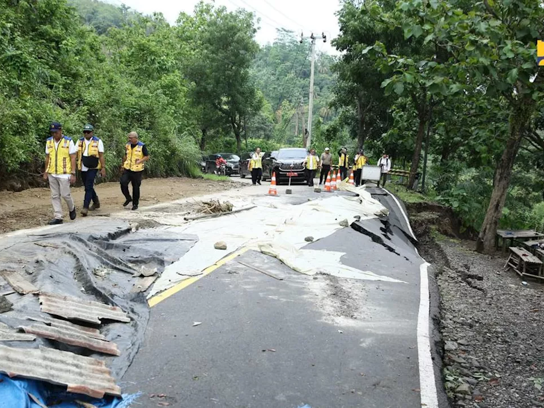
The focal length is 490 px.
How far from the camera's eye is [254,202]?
1384 cm

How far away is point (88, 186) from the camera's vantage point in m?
10.1

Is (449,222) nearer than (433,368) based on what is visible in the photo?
No

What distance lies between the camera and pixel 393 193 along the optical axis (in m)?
19.1

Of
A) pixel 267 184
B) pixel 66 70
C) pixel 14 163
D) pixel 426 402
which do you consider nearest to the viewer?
pixel 426 402

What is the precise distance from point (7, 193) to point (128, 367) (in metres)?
9.80

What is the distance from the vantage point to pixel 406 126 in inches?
935

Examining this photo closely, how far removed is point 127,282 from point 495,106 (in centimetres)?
1178

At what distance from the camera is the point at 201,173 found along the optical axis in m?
24.8

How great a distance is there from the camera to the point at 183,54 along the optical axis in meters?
35.6

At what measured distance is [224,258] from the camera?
23.4 feet

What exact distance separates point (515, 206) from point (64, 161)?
61.0ft

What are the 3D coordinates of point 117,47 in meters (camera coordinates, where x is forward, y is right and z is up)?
(35.37, -11.18, 11.34)

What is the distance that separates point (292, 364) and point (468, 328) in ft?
9.33

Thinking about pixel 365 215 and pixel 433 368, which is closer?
pixel 433 368

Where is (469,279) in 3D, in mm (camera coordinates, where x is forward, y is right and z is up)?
(9474, 3715, -1414)

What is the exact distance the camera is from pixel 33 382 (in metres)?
3.00

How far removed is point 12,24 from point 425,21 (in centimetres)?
1329

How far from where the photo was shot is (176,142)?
73.6 ft

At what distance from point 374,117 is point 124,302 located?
2549 centimetres

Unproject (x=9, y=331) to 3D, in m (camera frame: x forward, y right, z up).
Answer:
(3.55, -1.92, -0.94)

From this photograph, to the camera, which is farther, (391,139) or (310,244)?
(391,139)

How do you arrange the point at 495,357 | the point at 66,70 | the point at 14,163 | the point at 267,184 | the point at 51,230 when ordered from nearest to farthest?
1. the point at 495,357
2. the point at 51,230
3. the point at 14,163
4. the point at 66,70
5. the point at 267,184
